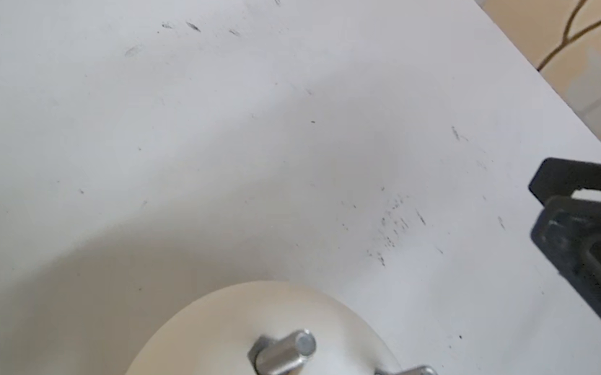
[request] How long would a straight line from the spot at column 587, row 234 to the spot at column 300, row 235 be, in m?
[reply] 0.178 meters.
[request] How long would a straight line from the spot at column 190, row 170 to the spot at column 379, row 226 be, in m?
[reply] 0.131 meters.
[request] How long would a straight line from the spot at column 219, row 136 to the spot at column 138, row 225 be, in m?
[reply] 0.076 meters.
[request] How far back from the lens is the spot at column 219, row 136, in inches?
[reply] 12.1 inches.
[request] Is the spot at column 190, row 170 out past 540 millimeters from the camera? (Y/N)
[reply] N.
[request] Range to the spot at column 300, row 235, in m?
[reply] 0.303 meters.
